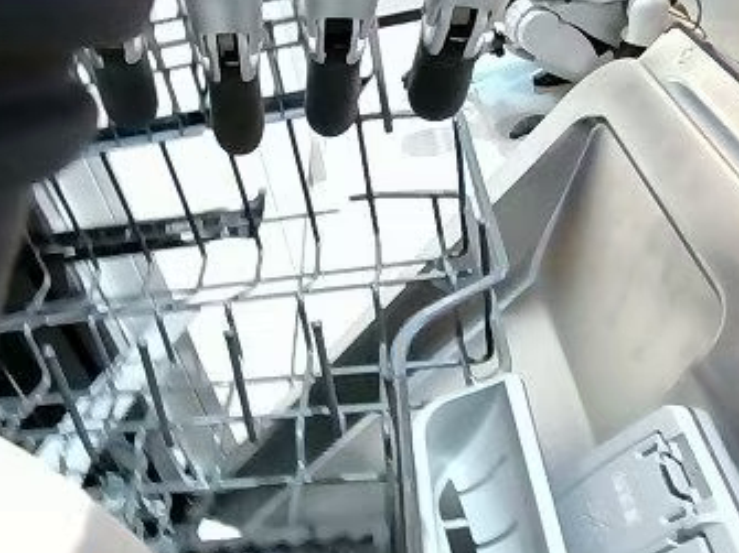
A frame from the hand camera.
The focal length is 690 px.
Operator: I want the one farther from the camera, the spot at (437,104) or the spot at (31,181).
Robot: The spot at (437,104).
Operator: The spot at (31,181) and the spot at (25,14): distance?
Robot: Roughly 14 mm.
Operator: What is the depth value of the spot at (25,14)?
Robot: Roughly 51 mm.
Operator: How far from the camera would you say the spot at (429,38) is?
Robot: Roughly 177 mm.
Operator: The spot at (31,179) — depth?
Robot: Roughly 57 mm.
